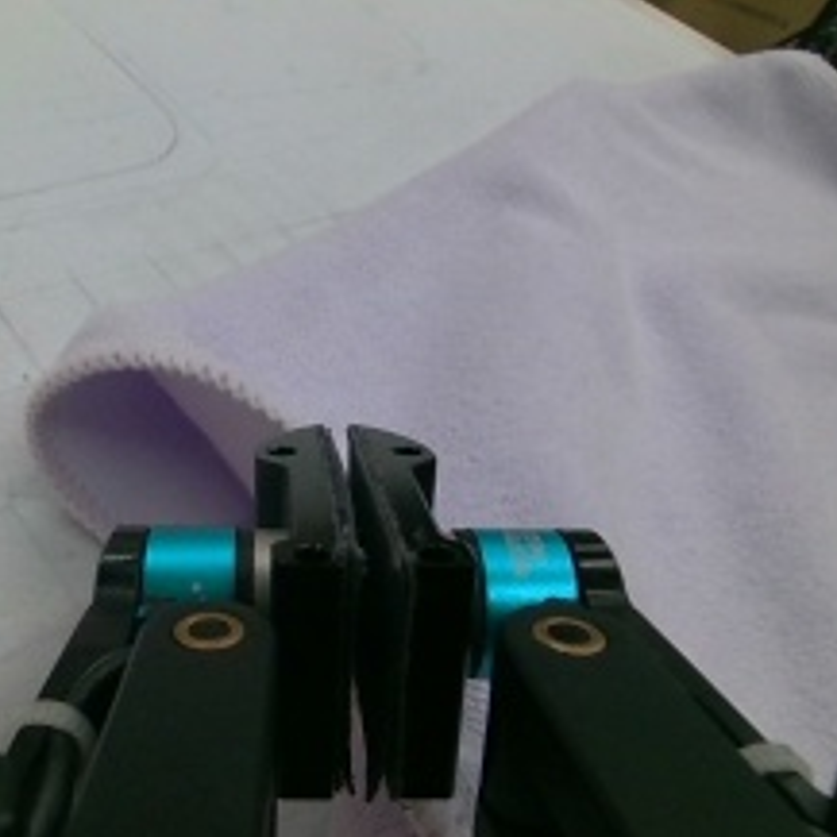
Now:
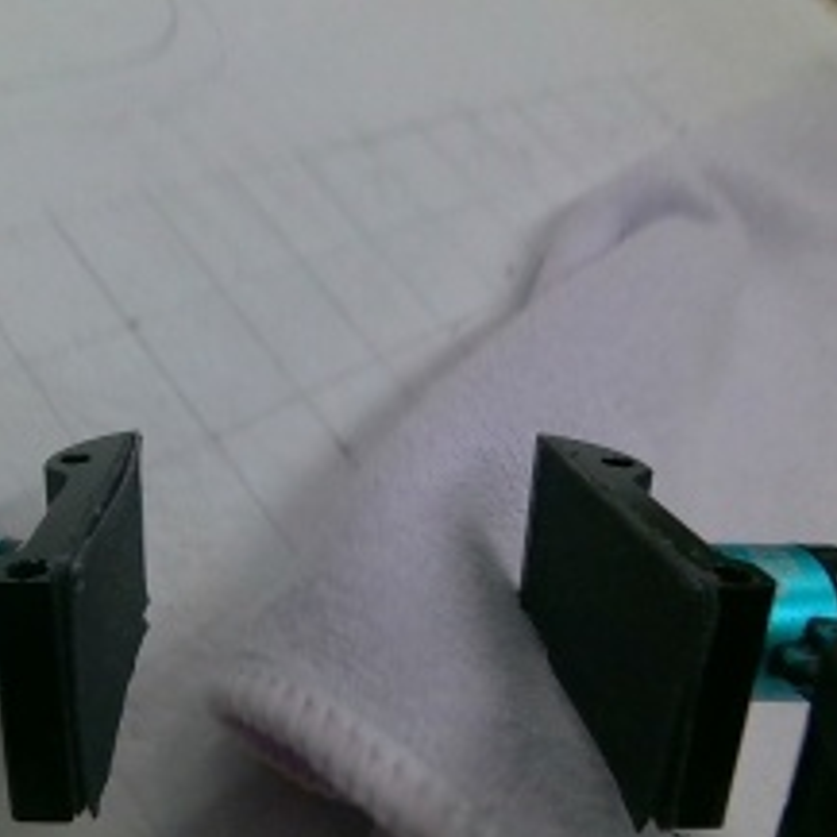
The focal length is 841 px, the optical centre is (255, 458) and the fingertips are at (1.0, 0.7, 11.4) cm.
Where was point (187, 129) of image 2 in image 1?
[184, 213]
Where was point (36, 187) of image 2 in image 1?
[61, 257]
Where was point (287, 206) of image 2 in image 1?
[267, 262]
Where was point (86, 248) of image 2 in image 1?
[100, 298]
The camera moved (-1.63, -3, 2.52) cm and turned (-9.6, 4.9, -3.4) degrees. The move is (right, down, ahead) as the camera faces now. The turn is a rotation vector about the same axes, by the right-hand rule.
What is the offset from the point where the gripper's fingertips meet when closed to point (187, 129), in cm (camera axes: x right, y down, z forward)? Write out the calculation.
Same point in image 1: (184, 213)
Lens distortion: small
Corrected for the turn = (184, 213) rotated by (9.6, -4.9, 3.4) degrees = (124, 41)
Parallax in y = 41 - 129 = -88 px
Pixels from centre = 41 - 458 = -417 px
Depth = (focal length · move down - pixels from centre · move ahead) / parallax = (841 · (-3) - (-417) · 2.52) / (-88) = (-2523 - (-1050.84)) / (-88) = -1472.16 / (-88) = 16.7 cm
Right of the camera = (x - centre x) · depth / focal length = (187 - 255) · 16.7 / 841 = -1.4 cm
Down from the camera = (y - centre y) · depth / focal length = (129 - 458) · 16.7 / 841 = -6.5 cm
Offset = (right, down, depth) - fingertips = (-1.4, -6.5, 16.7) - (1.0, 0.7, 11.4) = (-2.4, -7.2, 5.3) cm
Between the fingers? no
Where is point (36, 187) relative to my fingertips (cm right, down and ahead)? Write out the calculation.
Same point in image 1: (61, 257)
Lens distortion: small
Corrected for the turn = (61, 257) rotated by (9.6, -4.9, 3.4) degrees = (-13, 79)
Parallax in y = 79 - 187 = -108 px
Pixels from centre = 79 - 458 = -379 px
Depth = (focal length · move down - pixels from centre · move ahead) / parallax = (841 · (-3) - (-379) · 2.52) / (-108) = (-2523 - (-955.08)) / (-108) = -1567.92 / (-108) = 14.5 cm
Right of the camera = (x - centre x) · depth / focal length = (36 - 255) · 14.5 / 841 = -3.8 cm
Down from the camera = (y - centre y) · depth / focal length = (187 - 458) · 14.5 / 841 = -4.7 cm
Offset = (right, down, depth) - fingertips = (-3.8, -4.7, 14.5) - (1.0, 0.7, 11.4) = (-4.8, -5.4, 3.1) cm
Between the fingers? no
